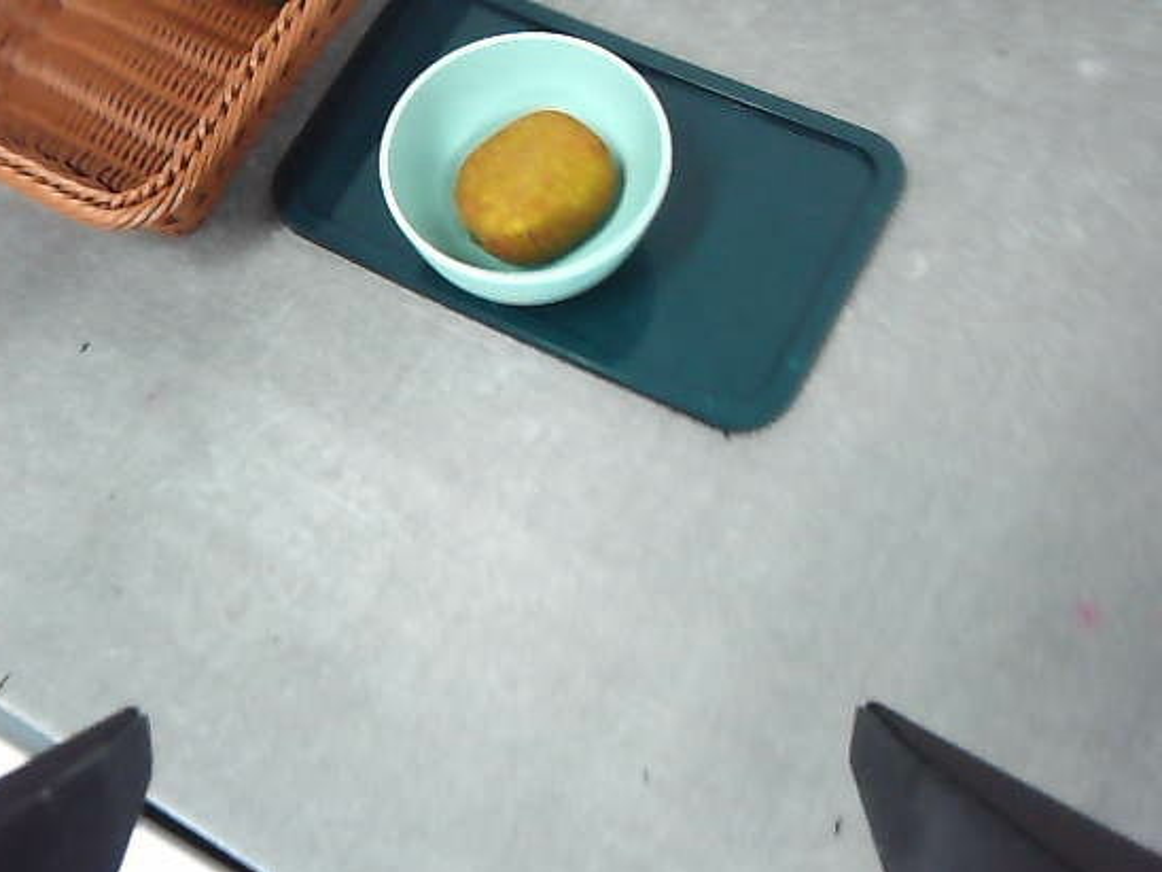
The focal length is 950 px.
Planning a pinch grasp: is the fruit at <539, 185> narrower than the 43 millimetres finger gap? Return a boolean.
False
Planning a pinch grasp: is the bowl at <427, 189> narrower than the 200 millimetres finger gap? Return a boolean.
True
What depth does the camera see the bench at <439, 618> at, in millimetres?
404 millimetres.
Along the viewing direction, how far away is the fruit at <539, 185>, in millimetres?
404 millimetres.
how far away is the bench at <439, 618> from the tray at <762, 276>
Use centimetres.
21.0 centimetres.
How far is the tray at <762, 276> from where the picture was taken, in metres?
0.432 metres.
